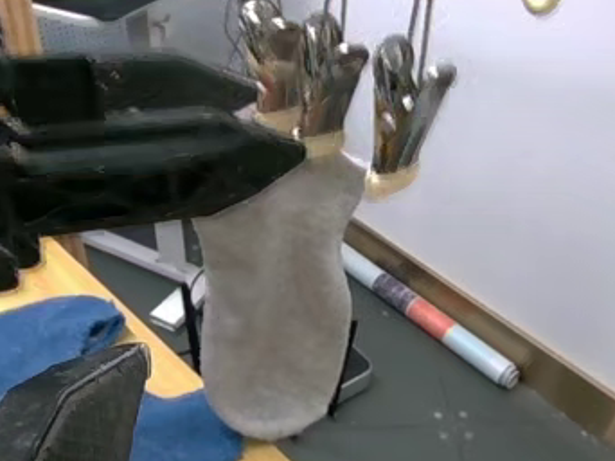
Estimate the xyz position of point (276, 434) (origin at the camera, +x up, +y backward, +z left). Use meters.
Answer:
(-0.107, -0.360, 0.017)

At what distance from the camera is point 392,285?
53.18 inches

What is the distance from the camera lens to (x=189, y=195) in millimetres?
191

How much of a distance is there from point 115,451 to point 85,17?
0.953 meters

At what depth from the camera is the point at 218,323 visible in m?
0.314

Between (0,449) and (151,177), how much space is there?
118 mm

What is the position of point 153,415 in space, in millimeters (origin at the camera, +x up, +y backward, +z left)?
(-98, -369, 82)

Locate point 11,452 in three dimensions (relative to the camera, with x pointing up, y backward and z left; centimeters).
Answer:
(-2.2, -6.8, 2.9)

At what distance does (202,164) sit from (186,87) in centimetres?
3.3

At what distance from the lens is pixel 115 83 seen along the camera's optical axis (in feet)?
0.621

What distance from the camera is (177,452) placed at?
0.354m

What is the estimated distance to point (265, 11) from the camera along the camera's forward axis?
0.222 m

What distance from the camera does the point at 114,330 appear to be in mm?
415

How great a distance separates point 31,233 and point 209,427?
219 millimetres

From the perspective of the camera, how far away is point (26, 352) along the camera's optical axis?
0.400 meters

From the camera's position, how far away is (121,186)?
17.8 centimetres
